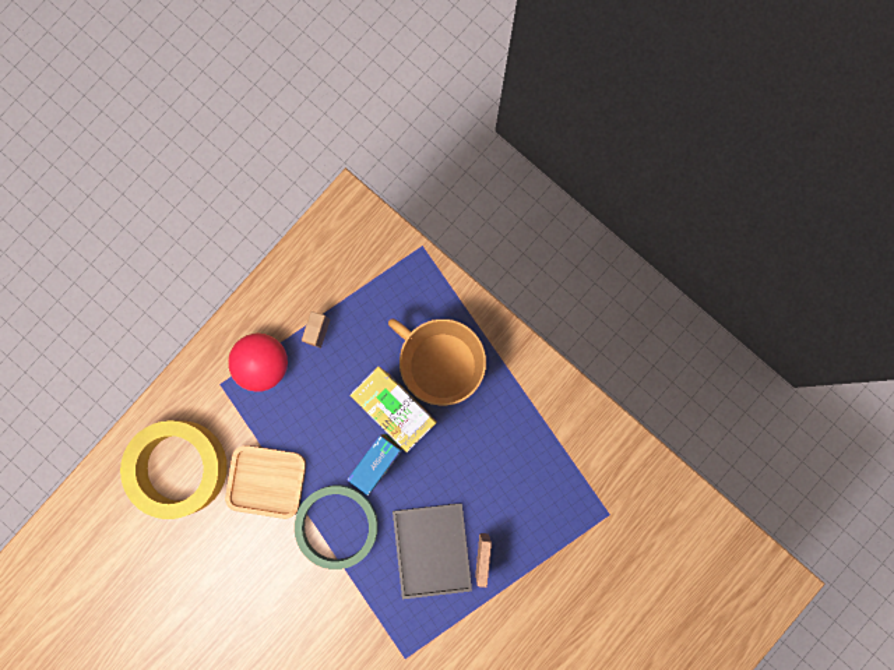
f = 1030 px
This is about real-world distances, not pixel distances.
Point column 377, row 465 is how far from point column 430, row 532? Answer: ~14.0 centimetres.
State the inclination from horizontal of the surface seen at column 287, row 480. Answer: ~0 deg.
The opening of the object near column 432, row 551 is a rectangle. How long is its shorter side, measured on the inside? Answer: ~7.4 centimetres.
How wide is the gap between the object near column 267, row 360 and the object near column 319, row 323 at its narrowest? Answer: ~2.4 centimetres.
